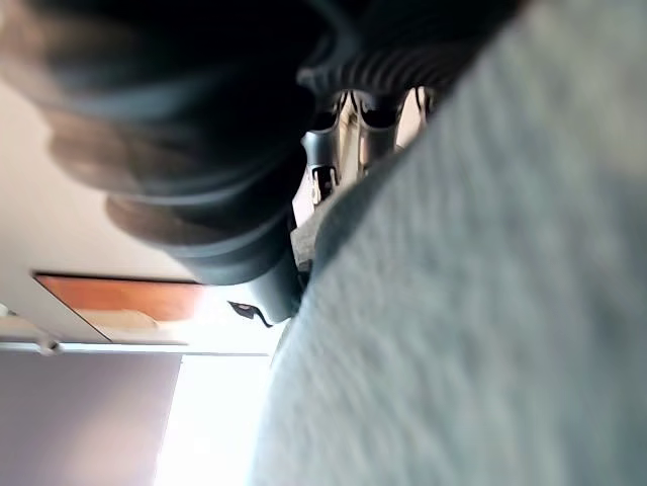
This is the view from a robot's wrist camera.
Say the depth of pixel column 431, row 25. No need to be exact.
2 inches
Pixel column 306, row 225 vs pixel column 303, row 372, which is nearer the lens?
pixel column 303, row 372
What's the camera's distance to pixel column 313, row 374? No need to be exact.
3 inches
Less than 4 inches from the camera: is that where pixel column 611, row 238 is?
yes
